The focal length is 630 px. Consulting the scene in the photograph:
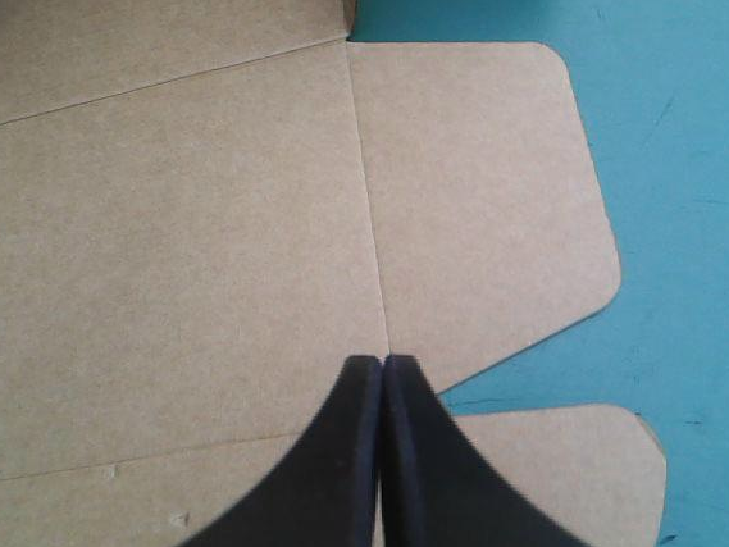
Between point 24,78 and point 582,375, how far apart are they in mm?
322

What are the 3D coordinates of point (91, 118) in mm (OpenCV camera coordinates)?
(-141, -81, 328)

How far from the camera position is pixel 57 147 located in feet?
1.075

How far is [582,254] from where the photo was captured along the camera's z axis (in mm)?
256

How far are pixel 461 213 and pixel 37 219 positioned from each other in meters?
0.210

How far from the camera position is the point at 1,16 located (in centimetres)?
36.2

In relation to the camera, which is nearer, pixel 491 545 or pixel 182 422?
pixel 491 545

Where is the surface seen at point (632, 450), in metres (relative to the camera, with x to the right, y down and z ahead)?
(0.098, 0.064, 0.236)

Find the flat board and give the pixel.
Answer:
[159, 213]

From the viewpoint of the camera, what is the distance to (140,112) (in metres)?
0.323

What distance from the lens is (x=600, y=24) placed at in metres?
0.282

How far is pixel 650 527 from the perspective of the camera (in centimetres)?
22.9

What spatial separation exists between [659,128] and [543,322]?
3.81 inches

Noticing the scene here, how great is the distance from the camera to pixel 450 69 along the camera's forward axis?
0.951 feet

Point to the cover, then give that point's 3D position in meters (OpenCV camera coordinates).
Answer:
[484, 187], at (0.052, -0.037, 0.272)

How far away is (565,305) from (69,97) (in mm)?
272

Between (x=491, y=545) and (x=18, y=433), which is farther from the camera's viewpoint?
(x=18, y=433)

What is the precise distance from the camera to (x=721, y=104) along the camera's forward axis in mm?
260

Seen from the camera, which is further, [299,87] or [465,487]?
[299,87]
